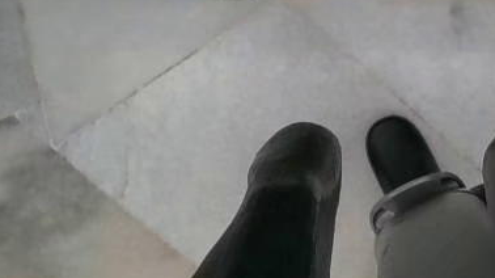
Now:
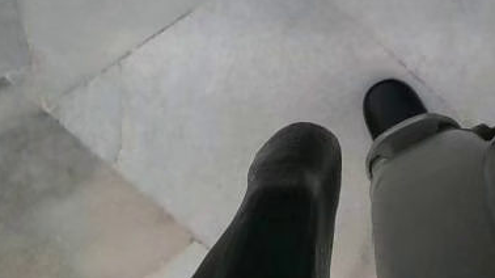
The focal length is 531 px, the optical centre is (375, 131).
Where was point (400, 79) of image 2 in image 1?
[401, 116]
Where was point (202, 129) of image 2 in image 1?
[206, 166]
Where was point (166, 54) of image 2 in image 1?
[172, 93]
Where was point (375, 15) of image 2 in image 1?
[376, 54]
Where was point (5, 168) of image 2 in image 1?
[13, 204]
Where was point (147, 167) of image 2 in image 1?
[152, 203]
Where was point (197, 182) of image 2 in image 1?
[201, 218]
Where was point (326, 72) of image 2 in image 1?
[328, 110]
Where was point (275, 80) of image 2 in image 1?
[278, 118]
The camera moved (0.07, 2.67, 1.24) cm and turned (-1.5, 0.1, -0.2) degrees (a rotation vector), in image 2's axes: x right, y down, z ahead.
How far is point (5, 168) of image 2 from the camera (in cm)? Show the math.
In image 1: (13, 204)
Lens distortion: too large to triangulate
Estimated depth ≈ 60.9 cm
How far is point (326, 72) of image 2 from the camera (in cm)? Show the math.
In image 1: (328, 110)
Lens distortion: small
Without the rotation = (328, 110) rotated by (1.5, -0.1, 0.2) degrees = (327, 96)
Disparity in y = 96 - 72 = 24 px
Pixels from centre = 96 - 131 = -35 px
Depth = (focal length * move down - pixels from centre * move ahead) / disparity = (531 * 2.67 - (-35) * 1.24) / 24 = (1417.77 - (-43.4)) / 24 = 1461.17 / 24 = 60.9 cm
